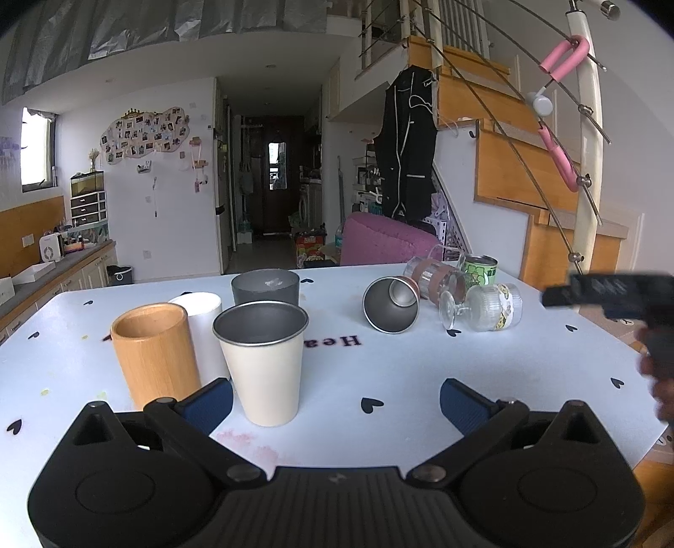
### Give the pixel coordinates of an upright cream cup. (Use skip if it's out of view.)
(263, 363)

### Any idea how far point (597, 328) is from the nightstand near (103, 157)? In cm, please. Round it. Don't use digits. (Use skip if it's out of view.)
skip

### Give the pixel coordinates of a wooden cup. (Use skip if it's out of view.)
(153, 353)

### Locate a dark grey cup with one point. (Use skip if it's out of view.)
(265, 287)

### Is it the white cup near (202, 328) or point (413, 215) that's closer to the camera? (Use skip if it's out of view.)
The white cup near (202, 328).

